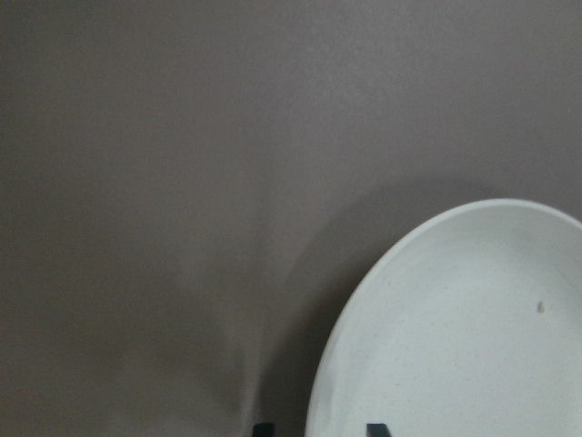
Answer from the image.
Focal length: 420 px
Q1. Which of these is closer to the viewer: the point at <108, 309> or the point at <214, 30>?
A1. the point at <108, 309>

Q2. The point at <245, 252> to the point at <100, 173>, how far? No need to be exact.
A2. 6 centimeters

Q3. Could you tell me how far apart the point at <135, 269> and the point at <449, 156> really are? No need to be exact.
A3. 16 centimeters

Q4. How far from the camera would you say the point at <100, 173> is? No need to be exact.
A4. 16 centimeters

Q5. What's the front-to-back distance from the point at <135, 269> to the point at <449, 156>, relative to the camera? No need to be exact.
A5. 5 centimeters

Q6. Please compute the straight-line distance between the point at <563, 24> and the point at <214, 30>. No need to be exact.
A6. 21 centimeters

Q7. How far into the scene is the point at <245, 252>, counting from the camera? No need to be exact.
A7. 17 centimeters

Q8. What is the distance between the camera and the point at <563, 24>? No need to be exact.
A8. 25 centimeters

